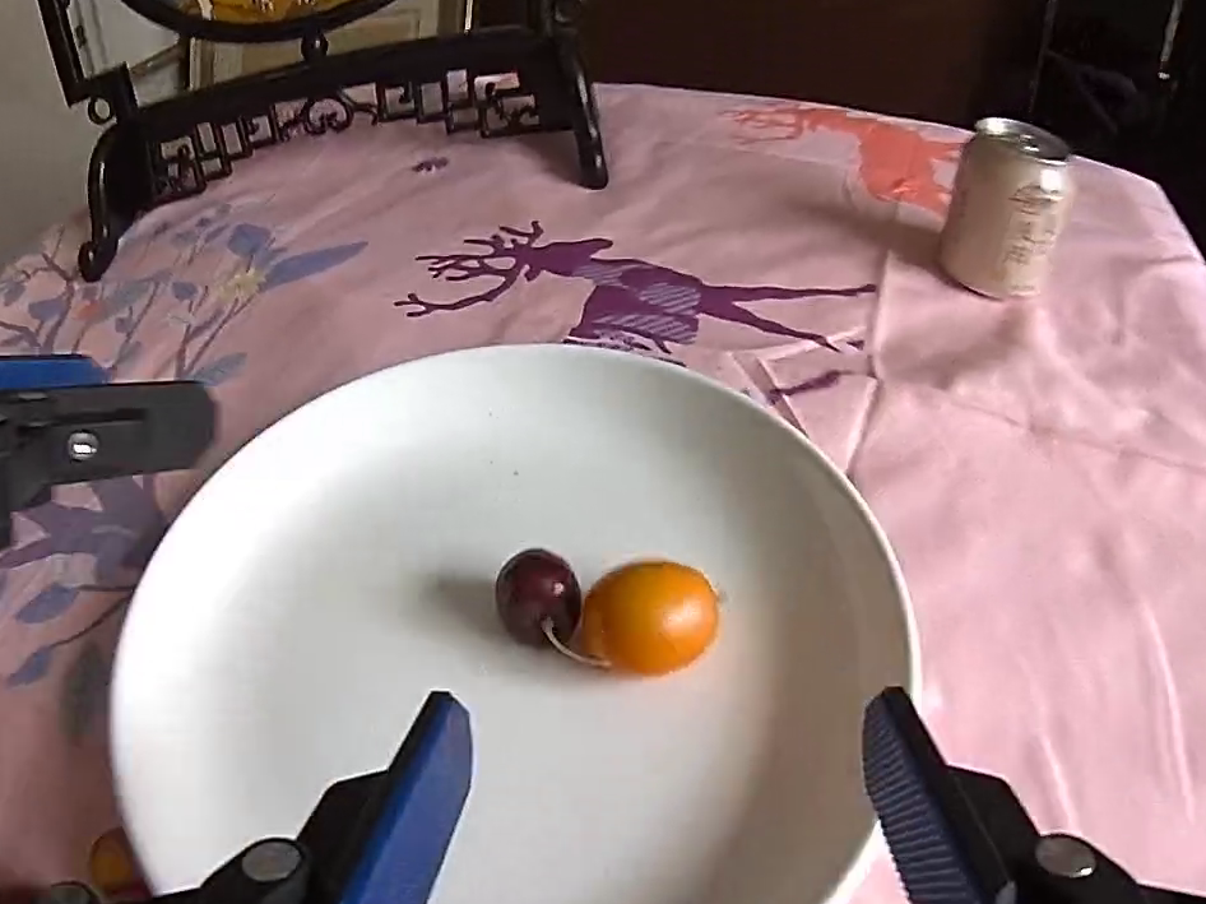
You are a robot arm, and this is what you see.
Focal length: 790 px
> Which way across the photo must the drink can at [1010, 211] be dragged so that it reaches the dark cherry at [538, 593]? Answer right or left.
Left.
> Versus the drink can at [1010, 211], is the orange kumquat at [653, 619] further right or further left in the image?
Left.
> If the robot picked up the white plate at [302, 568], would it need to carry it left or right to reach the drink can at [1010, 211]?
Right.
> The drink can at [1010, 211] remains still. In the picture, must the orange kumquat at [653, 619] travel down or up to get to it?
Up.
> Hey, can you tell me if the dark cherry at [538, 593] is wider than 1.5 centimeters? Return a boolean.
True
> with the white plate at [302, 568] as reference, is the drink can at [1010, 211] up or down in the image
Up.
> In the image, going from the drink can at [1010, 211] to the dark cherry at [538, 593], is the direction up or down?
Down.
